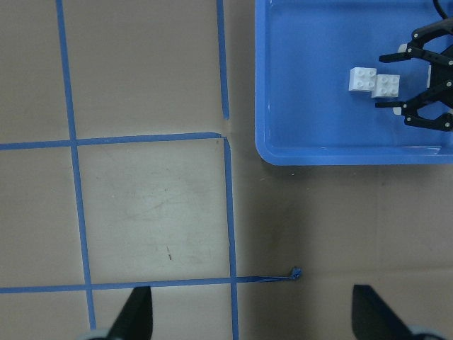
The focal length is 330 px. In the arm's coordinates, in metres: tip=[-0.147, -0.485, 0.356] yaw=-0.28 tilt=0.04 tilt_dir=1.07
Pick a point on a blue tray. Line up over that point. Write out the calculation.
Blue tray: pixel (312, 122)
Going straight down, the gripper lands at: (236, 189)
Offset right in the picture ≈ 0.120 m
Offset up in the picture ≈ 0.103 m
Picture right, in the arm's axes = (cos(yaw), sin(yaw)) = (cos(-0.28), sin(-0.28)) = (0.961, -0.276)
Picture up, in the arm's axes = (-sin(yaw), cos(yaw)) = (0.276, 0.961)
Move = offset right · picture right + offset up · picture up = 0.120 · (0.961, -0.276) + 0.103 · (0.276, 0.961) = (0.144, 0.066) m
Target = tip + move = (-0.147, -0.485) + (0.144, 0.066) = (-0.003, -0.419) m
Distance to move = √(0.144² + 0.066²) = 0.158 m
Already lined up (within 0.02 m)? 0.158 ≥ 0.02, so no
